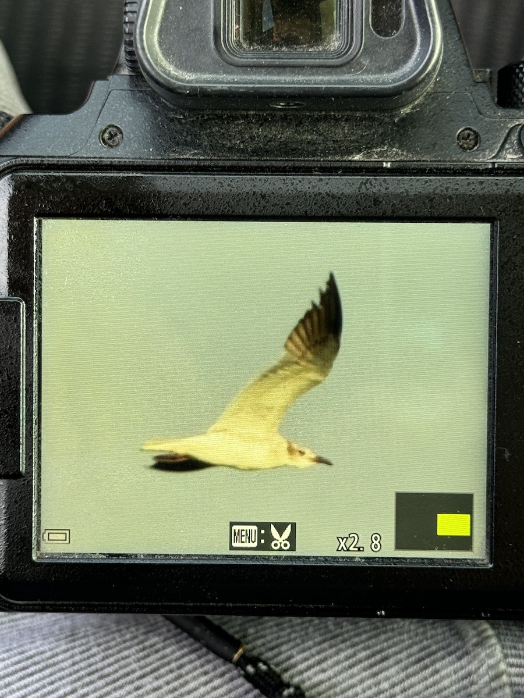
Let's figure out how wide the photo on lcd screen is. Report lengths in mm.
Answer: Roughly 61 millimetres
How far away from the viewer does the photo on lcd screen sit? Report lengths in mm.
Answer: Roughly 146 millimetres
